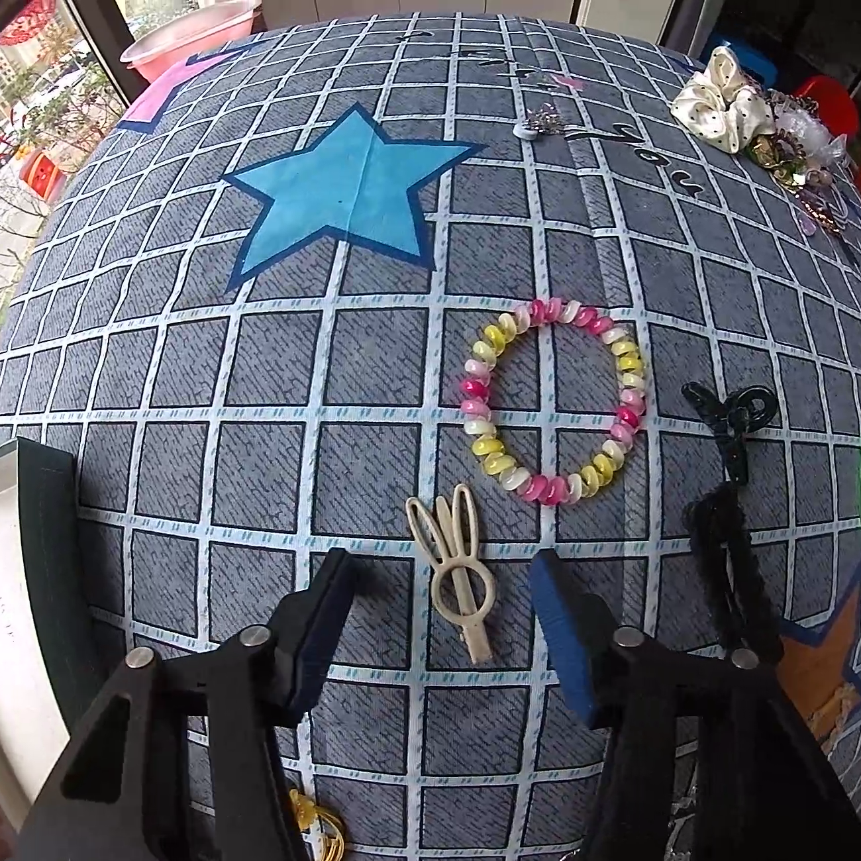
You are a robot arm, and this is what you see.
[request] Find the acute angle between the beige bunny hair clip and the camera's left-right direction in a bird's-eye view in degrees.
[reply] 77
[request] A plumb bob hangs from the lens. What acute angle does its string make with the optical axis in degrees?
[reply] 14
